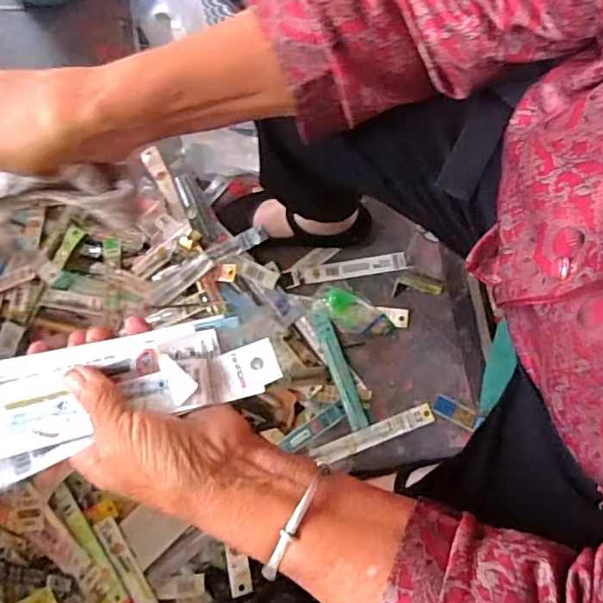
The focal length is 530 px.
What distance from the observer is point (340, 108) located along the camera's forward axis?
318mm

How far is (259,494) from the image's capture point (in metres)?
0.280

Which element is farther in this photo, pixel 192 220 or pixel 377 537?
pixel 192 220

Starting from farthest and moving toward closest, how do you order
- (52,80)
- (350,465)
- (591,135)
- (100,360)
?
(350,465) → (100,360) → (52,80) → (591,135)

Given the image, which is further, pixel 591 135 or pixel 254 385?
pixel 254 385

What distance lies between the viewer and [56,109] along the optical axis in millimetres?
267

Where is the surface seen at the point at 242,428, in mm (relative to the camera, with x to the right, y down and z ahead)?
(-30, 69, 302)

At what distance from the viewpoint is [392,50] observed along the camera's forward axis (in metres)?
0.301

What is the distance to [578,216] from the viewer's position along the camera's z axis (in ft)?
0.758

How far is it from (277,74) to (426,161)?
5.78 inches

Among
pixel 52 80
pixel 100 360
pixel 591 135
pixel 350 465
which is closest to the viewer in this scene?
pixel 591 135

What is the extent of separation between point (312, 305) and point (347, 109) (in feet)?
1.562

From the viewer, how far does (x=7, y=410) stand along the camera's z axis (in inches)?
12.09

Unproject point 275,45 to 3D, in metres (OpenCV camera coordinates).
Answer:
(-0.013, -0.141, 0.284)

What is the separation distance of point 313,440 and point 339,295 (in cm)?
20.5

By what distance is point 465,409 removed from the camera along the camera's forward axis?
0.732m

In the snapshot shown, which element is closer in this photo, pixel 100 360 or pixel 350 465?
pixel 100 360

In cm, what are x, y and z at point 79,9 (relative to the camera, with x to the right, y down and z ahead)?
(-37.9, -51.0, 92.7)

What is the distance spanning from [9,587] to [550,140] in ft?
2.840

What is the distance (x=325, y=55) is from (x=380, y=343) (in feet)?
1.717

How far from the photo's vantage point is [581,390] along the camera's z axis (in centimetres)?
24.9

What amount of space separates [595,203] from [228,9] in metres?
0.635

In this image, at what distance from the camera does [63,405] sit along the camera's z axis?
308mm
